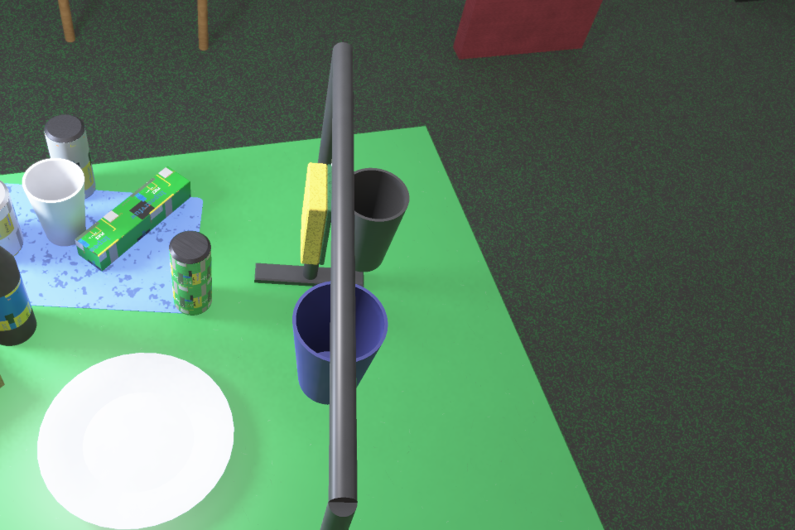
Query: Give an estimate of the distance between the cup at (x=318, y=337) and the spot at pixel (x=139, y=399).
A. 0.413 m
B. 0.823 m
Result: A
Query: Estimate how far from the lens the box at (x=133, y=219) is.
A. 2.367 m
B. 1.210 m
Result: B
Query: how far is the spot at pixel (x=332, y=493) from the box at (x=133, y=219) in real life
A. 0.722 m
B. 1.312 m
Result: A
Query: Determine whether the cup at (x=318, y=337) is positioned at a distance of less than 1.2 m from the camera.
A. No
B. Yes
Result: B
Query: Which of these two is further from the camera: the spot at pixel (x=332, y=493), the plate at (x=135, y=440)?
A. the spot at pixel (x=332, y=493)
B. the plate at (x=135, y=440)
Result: B
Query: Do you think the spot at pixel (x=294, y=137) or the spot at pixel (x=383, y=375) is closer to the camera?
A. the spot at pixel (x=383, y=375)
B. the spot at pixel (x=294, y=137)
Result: A
